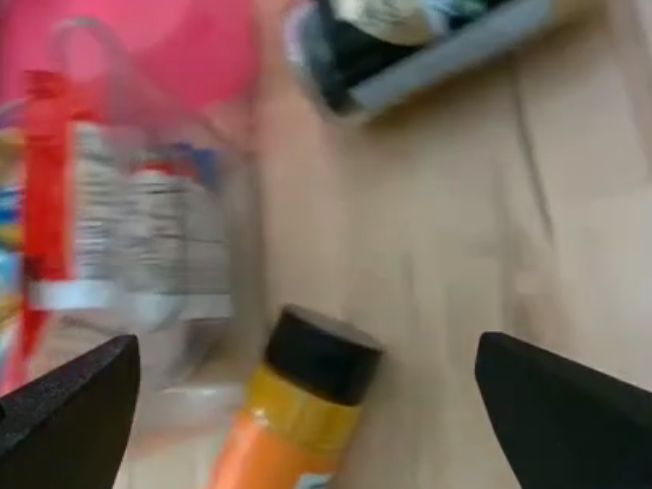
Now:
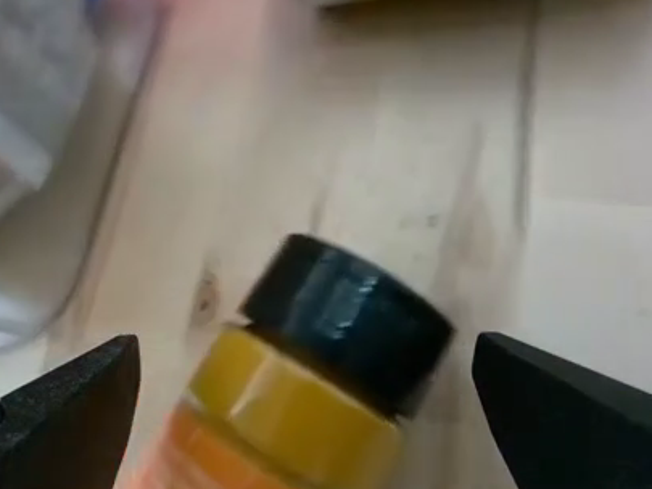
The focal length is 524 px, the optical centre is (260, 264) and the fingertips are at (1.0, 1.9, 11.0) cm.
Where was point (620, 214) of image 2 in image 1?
[618, 202]
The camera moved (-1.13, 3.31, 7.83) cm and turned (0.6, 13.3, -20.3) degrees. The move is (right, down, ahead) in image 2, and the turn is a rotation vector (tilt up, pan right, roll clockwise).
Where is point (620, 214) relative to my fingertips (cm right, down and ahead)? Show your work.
Match in image 1: (618, 202)
Lens distortion: small
With the camera's turn undone = (618, 202) rotated by (-0.6, -13.3, 20.3) degrees = (462, 308)
Parallax in x = 462 - 620 = -158 px
Pixels from centre = 462 - 260 = 202 px
Depth = (focal length · move right - pixels from centre · move ahead) / parallax = (524 · (-1.13) - 202 · 7.83) / (-158) = (-592.12 - 1581.66) / (-158) = -2173.78 / (-158) = 13.8 cm
Right of the camera = (x - centre x) · depth / focal length = (620 - 260) · 13.8 / 524 = 9.5 cm
Down from the camera = (y - centre y) · depth / focal length = (214 - 264) · 13.8 / 524 = -1.3 cm
From the fingertips = (right, down, depth) - fingertips = (9.5, -1.3, 13.8) - (1.0, 1.9, 11.0) = (8.5, -3.2, 2.8) cm
Between the fingers? no
